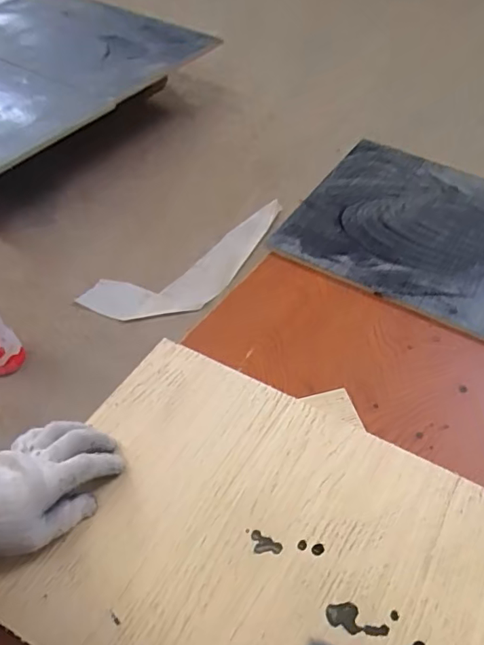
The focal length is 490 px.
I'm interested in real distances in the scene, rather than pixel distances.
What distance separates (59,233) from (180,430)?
650 mm

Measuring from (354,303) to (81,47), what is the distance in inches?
34.75

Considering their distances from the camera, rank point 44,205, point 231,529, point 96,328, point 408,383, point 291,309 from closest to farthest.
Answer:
point 231,529
point 408,383
point 291,309
point 96,328
point 44,205

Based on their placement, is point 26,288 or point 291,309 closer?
point 291,309

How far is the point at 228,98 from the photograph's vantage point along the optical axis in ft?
4.516

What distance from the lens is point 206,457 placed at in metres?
0.521

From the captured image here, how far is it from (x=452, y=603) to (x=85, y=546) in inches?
13.88

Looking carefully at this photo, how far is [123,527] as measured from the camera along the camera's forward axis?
459 millimetres

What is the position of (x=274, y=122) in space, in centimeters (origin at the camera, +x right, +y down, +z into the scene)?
(8.0, -43.5, 125.2)

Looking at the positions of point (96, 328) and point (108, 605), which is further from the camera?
point (96, 328)

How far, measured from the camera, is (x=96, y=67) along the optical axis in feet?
3.746

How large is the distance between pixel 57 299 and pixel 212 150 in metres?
0.515

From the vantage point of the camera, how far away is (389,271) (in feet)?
2.423

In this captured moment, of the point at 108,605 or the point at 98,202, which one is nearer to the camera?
the point at 108,605

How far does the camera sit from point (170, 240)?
105.4 centimetres

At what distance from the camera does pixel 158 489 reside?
1.608 ft

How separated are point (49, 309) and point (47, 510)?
465mm

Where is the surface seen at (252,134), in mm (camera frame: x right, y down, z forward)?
(29, -405, 1243)

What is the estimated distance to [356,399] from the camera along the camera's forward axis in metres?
0.588

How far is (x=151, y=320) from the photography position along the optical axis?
32.78 inches

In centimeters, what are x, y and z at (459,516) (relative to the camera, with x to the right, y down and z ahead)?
(22.5, 20.2, 46.9)

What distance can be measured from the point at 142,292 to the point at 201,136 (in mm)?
509

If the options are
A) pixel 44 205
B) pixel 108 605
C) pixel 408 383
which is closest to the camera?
pixel 108 605
